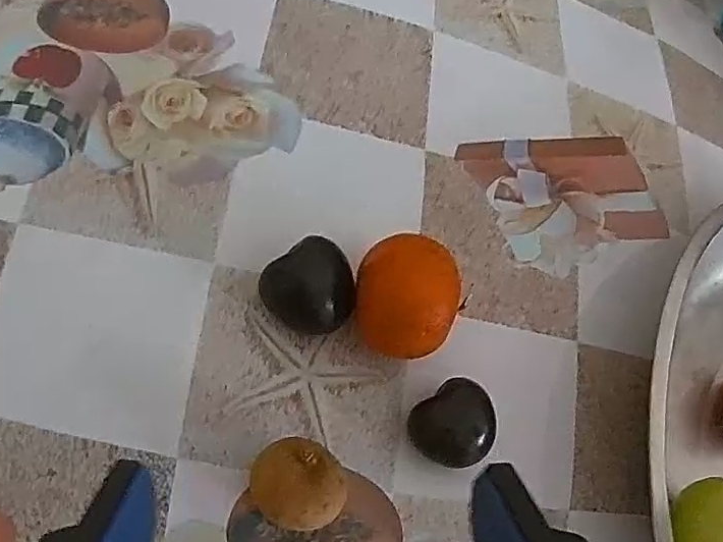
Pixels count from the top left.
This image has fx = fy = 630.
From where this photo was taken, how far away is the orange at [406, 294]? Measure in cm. Roughly 17.1 centimeters.
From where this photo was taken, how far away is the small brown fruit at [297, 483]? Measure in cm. Roughly 15.8 centimeters.
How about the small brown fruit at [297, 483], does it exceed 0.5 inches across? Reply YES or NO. YES
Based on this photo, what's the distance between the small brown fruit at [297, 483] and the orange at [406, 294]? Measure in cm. Just about 5.9 centimeters.
